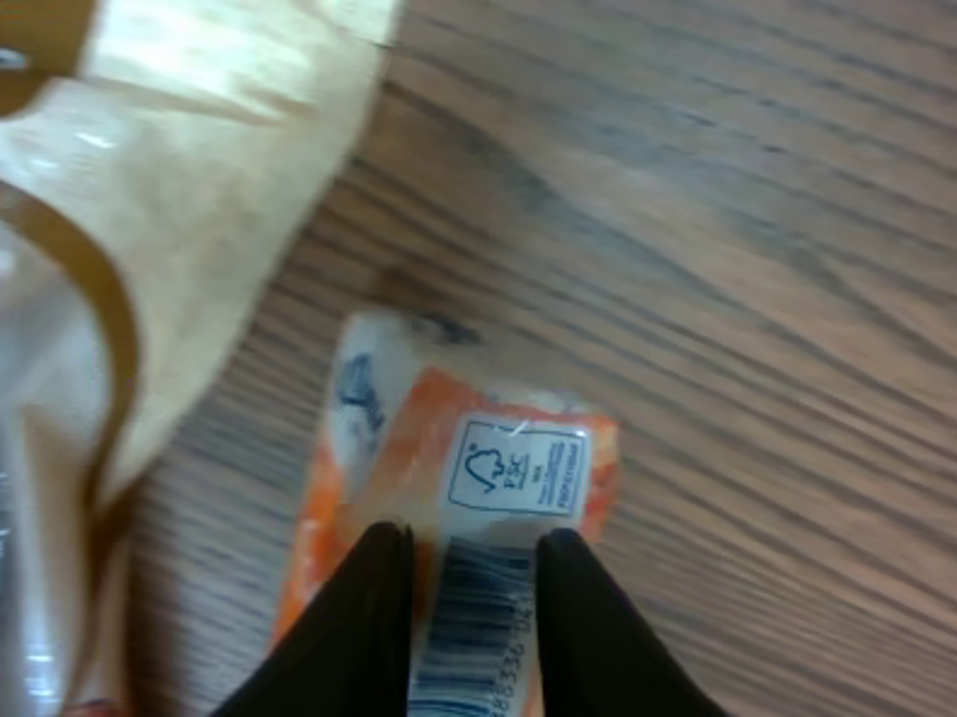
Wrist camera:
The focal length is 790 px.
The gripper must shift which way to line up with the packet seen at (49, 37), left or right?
Left
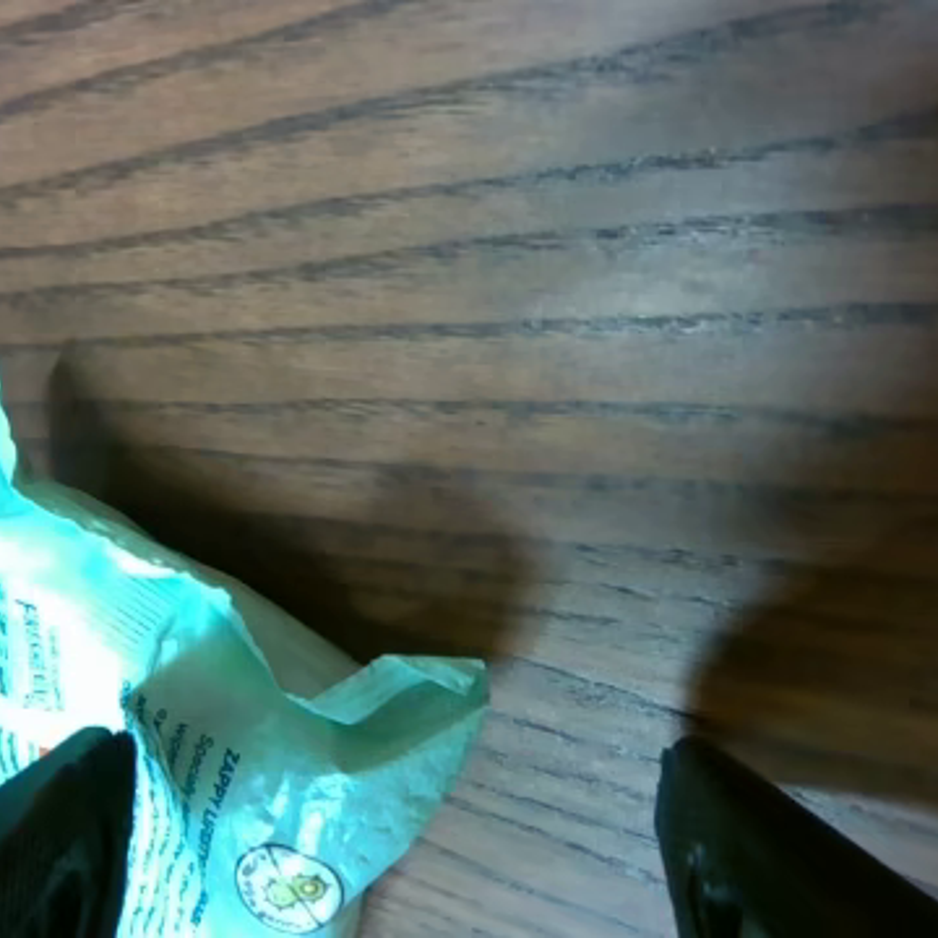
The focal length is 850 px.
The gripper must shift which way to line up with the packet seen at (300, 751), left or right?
Left
